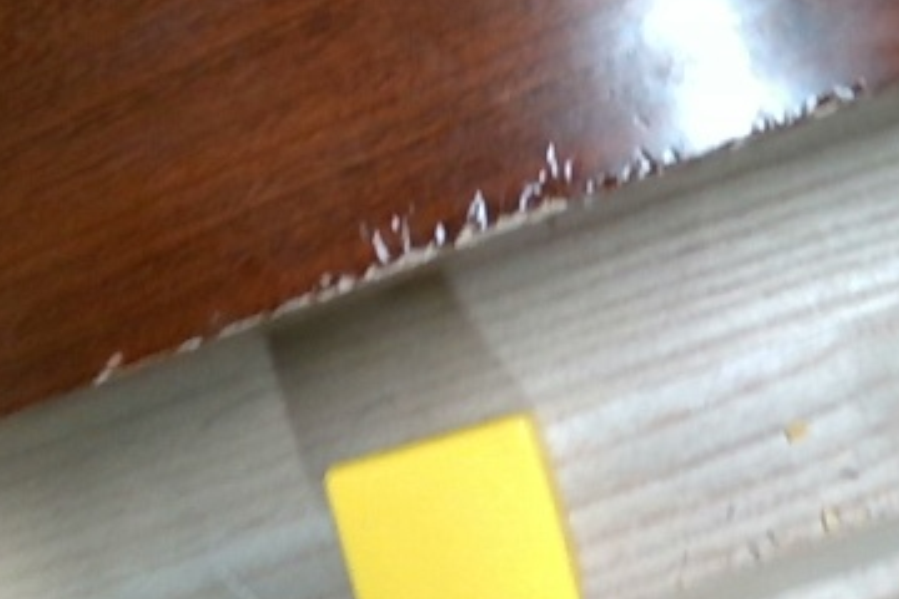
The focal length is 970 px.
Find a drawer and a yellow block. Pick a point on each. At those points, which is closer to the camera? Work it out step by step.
Drawer: at (875, 383), depth ≈ 26.3 cm
Yellow block: at (453, 532), depth ≈ 21.7 cm
Depths: 21.7 < 26.3
Closer to the camera: yellow block
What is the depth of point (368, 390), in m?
0.267
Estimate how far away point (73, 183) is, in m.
0.182
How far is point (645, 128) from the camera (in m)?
0.178
